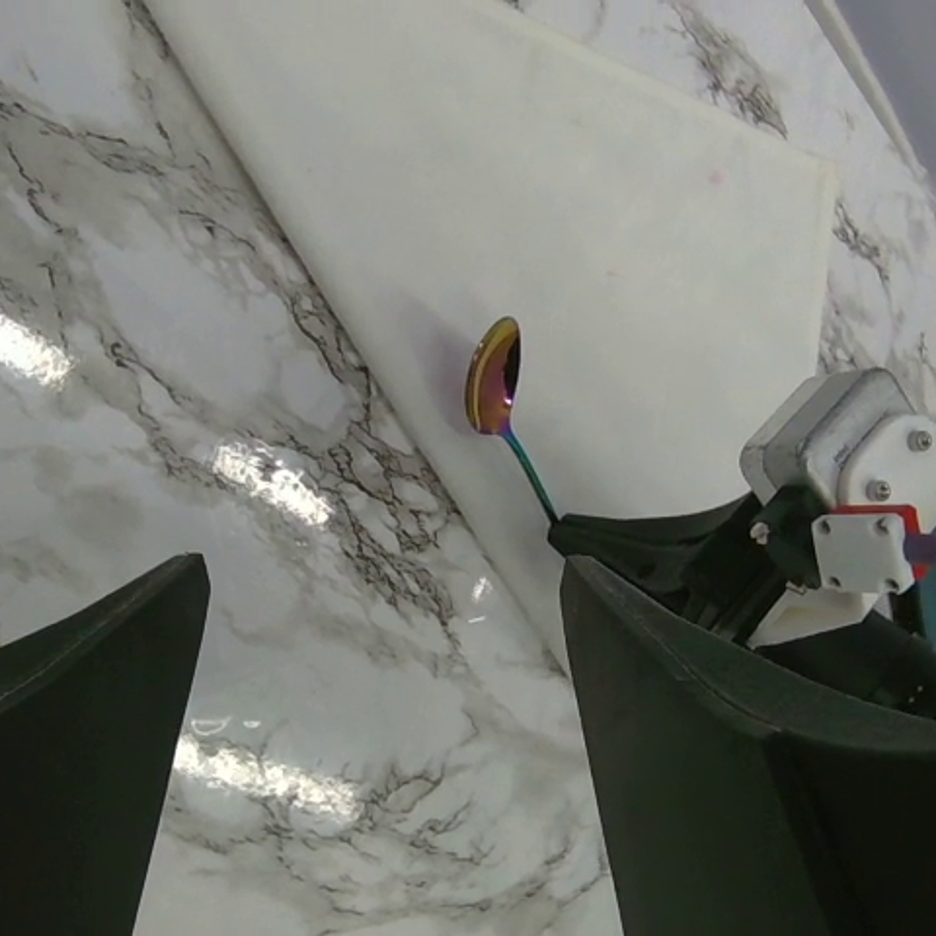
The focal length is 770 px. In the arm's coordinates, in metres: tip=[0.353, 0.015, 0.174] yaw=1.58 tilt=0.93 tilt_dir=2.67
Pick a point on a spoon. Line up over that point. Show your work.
Spoon: at (498, 355)
Going straight down, the gripper lands at: (172, 499)
Gap right in the picture ≈ 0.110 m
Gap up in the picture ≈ 0.053 m
Picture right, in the arm's axes = (cos(yaw), sin(yaw)) = (cos(1.58), sin(1.58)) = (-0.009, 1.000)
Picture up, in the arm's axes = (-sin(yaw), cos(yaw)) = (-1.000, -0.009)
Move = gap right · picture right + gap up · picture up = 0.110 · (-0.009, 1.000) + 0.053 · (-1.000, -0.009) = (-0.054, 0.110) m
Goal = tip + move = (0.353, 0.015) + (-0.054, 0.110) = (0.299, 0.125) m
Length of the move = √((-0.054)² + 0.110²) = 0.123 m
Already lined up (within 0.02 m)? 0.123 ≥ 0.02, so no
